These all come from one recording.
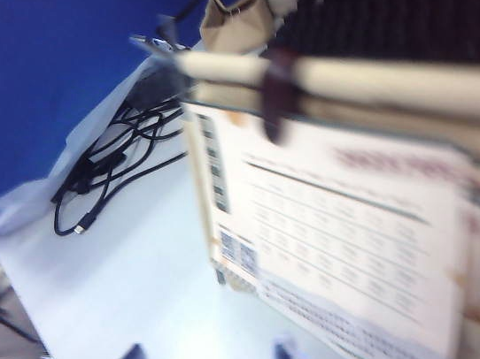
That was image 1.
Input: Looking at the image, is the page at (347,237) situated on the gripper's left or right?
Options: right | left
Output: right
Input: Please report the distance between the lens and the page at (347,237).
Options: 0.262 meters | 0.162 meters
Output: 0.162 meters
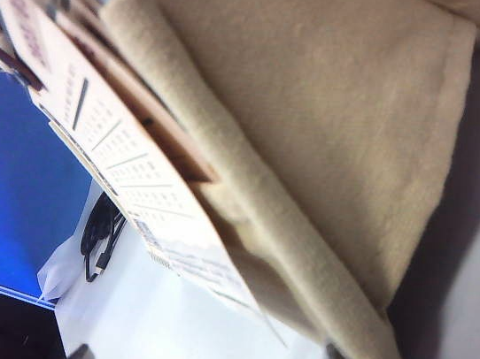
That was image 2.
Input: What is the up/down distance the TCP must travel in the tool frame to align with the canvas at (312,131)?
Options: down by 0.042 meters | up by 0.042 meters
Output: up by 0.042 meters
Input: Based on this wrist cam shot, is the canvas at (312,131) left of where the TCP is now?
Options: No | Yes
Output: No
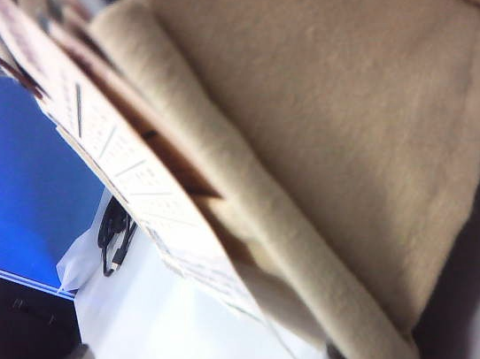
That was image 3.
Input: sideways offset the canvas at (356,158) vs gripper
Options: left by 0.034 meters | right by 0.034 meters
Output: right by 0.034 meters
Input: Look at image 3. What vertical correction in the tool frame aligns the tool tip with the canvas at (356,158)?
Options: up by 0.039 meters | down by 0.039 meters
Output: up by 0.039 meters
